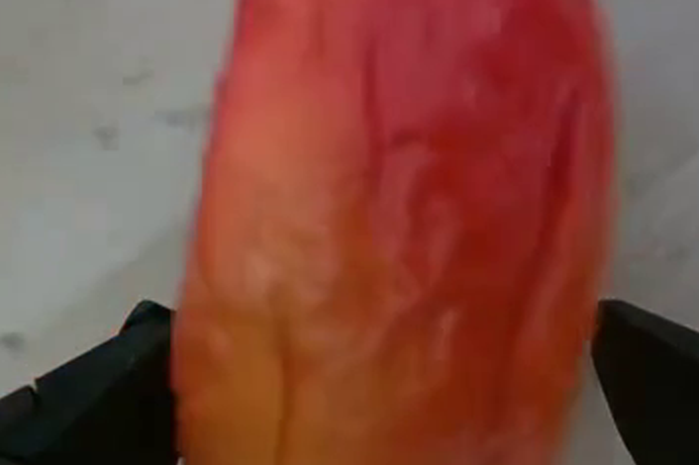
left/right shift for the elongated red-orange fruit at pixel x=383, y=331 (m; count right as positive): -0.005
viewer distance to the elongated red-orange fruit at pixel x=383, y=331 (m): 0.070
